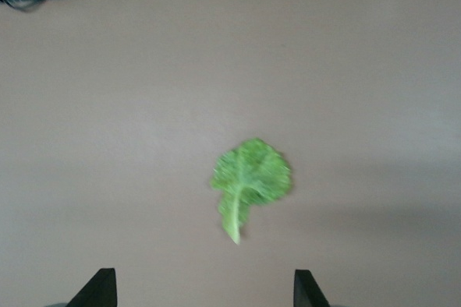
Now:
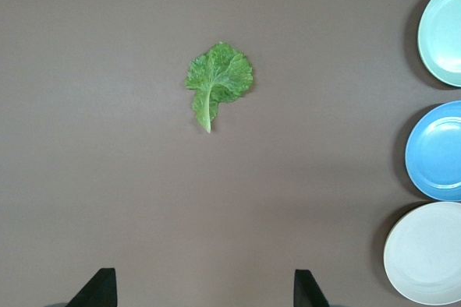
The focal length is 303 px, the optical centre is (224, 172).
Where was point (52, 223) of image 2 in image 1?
out of view
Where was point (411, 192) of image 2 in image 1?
out of view
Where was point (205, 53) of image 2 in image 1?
[234, 149]
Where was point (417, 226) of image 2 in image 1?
out of view
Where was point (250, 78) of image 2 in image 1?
[287, 180]
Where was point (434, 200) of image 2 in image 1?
out of view
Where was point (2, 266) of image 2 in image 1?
out of view
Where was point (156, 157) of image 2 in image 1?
[175, 263]
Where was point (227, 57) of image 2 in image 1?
[260, 154]
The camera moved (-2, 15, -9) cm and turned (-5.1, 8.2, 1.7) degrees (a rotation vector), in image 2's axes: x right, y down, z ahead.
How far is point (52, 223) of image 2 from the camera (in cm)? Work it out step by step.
Match in image 1: out of view, so can't triangulate
Depth by eye ~ 66.0 cm
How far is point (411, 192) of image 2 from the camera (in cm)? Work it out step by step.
Match in image 1: out of view, so can't triangulate
Depth by eye ~ 62.3 cm
